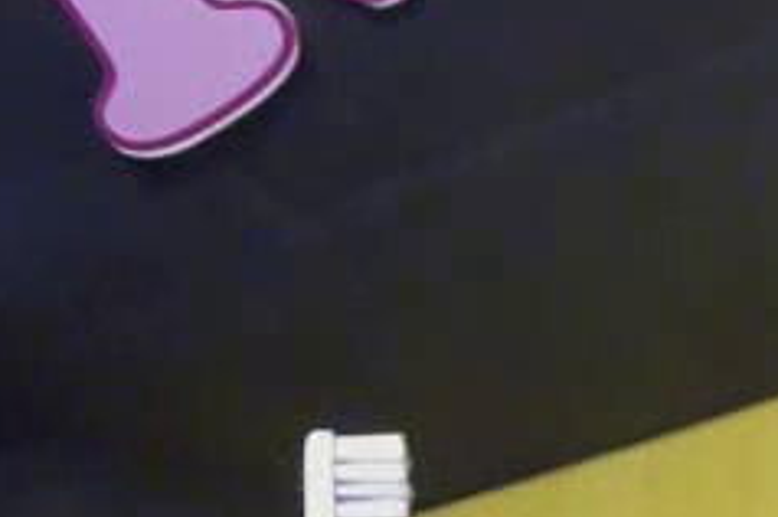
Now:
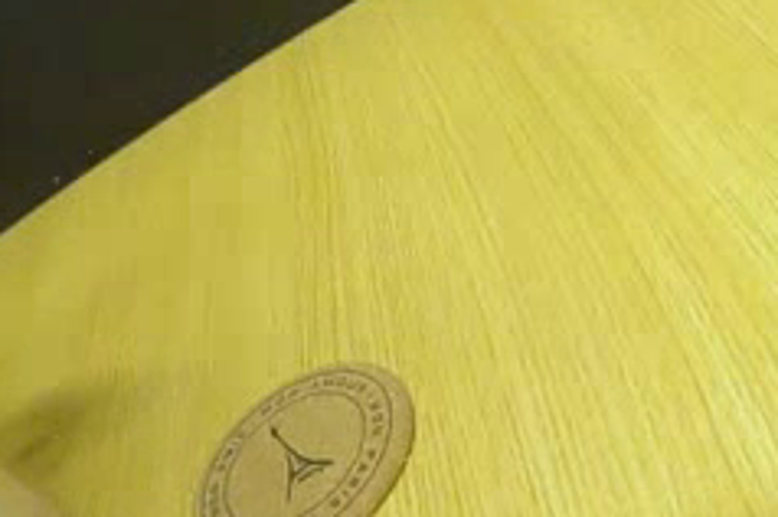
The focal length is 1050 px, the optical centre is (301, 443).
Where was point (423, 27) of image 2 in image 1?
out of view
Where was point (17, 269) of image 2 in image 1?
out of view
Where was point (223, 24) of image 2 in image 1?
out of view
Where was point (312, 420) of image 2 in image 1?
out of view
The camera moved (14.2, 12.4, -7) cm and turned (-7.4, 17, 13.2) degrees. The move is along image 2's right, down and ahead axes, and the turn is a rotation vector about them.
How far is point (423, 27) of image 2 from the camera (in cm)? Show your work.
Match in image 1: out of view, so can't triangulate
Estimated depth ~ 53.8 cm
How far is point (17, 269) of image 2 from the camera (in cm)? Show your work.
Match in image 1: out of view, so can't triangulate
Estimated depth ~ 66.5 cm
